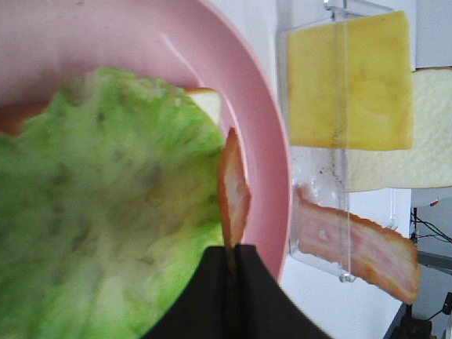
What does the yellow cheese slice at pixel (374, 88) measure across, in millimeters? ~79 mm
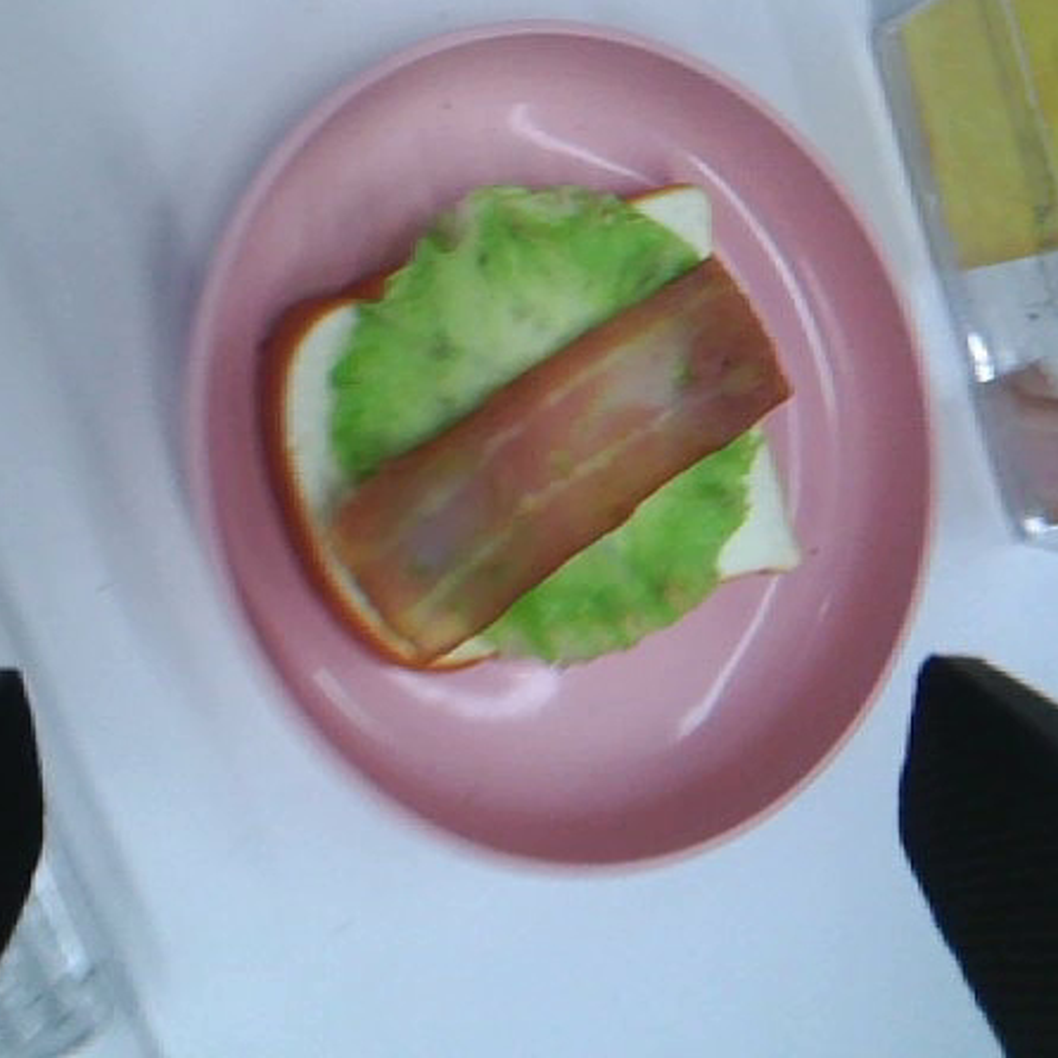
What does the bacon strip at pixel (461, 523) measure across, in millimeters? ~44 mm
